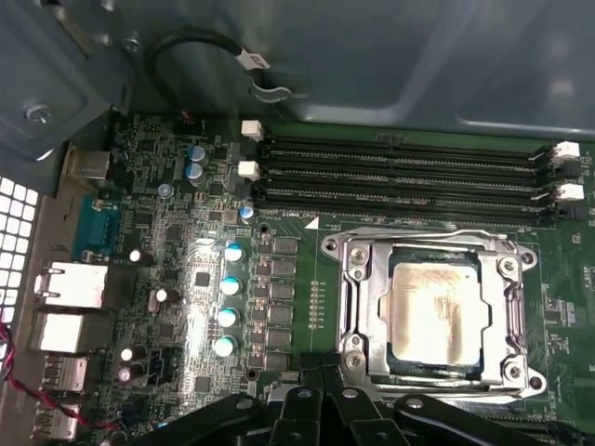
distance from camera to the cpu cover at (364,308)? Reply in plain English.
The camera sees the cpu cover at (364,308) at a depth of 6.5 inches.
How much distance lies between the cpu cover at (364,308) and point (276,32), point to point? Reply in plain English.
The distance of the cpu cover at (364,308) from point (276,32) is about 4.6 inches.
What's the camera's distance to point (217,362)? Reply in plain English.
From the lens, point (217,362) is about 6.5 inches away.
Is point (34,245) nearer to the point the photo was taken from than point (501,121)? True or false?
true
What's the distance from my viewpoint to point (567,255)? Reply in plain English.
The image puts point (567,255) at a depth of 6.9 inches.
